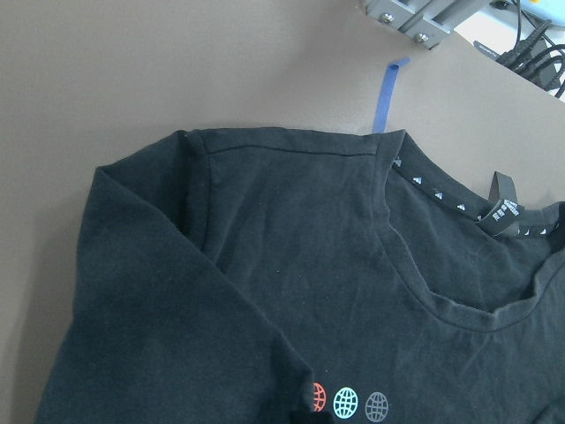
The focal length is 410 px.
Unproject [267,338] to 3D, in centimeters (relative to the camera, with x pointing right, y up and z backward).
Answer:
(-0.7, -5.8, -19.2)

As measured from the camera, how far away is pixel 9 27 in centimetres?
21.1

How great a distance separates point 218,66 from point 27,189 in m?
0.13

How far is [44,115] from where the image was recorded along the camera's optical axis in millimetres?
212

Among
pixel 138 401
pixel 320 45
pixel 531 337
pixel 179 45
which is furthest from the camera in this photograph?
pixel 531 337

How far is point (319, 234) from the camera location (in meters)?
0.26

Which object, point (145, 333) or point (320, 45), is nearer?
point (145, 333)

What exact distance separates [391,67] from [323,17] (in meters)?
0.06

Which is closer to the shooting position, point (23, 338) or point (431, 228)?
point (23, 338)

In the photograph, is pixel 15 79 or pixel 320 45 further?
pixel 320 45

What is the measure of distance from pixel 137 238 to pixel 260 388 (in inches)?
3.53

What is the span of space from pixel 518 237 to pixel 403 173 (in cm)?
11.7

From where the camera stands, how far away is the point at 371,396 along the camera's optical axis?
0.26m

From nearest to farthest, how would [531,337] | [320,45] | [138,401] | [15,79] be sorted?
[138,401] < [15,79] < [320,45] < [531,337]

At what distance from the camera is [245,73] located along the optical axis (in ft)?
0.86

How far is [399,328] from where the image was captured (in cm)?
27.0

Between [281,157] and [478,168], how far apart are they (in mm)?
174

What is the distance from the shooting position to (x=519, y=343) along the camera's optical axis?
30.9cm

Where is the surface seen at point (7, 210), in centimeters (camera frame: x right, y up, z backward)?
(-13.3, 0.2, -19.8)

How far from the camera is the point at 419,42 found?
0.32m

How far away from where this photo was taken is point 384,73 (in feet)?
1.00

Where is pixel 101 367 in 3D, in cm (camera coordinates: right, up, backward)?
(-7.9, -6.6, -17.8)
